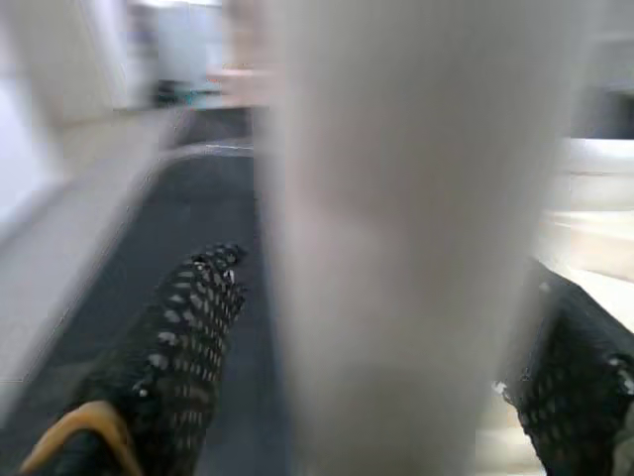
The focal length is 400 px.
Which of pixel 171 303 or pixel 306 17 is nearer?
pixel 306 17

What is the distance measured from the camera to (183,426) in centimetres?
6.0

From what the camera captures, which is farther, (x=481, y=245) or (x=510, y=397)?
(x=510, y=397)

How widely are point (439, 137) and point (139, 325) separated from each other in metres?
0.053

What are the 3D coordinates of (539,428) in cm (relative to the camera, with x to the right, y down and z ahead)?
(3.7, 3.3, 6.9)

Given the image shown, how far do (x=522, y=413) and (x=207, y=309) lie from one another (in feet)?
0.197

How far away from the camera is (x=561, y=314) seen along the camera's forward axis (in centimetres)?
6.5

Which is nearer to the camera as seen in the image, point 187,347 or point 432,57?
point 432,57

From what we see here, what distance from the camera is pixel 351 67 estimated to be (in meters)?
0.043

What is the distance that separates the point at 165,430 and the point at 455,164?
0.174ft

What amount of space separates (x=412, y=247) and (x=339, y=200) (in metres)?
0.011

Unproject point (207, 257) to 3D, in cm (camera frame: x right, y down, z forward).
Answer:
(-2.4, 0.4, 8.4)

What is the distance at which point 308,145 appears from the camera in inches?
1.95

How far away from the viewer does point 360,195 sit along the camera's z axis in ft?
0.164

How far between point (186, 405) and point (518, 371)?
2.17 inches

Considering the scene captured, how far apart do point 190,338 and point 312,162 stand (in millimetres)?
35

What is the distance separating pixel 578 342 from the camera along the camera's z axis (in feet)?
0.203

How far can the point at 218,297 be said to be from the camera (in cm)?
7.8

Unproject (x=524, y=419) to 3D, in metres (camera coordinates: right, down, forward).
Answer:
(0.037, 0.033, 0.072)

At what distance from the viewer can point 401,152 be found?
0.046m

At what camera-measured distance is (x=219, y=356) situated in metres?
0.073
